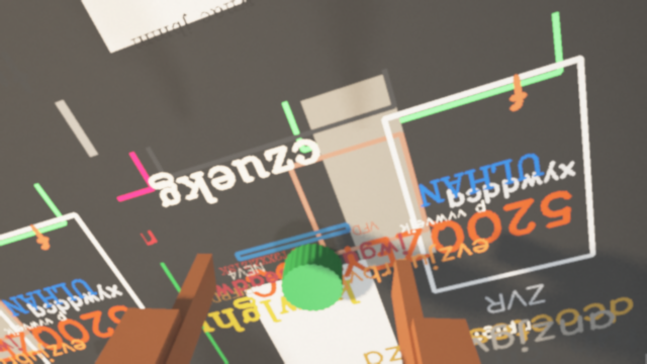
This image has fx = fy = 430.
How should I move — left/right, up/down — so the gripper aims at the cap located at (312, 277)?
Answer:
The lateral and vertical move bringing the gripper in line with the cap located at (312, 277) is 1 mm right and 32 mm down.
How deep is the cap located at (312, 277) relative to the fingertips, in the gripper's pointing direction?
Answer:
Depth-wise, along the approach, the cap located at (312, 277) lies in front of the fingers by 35 mm.
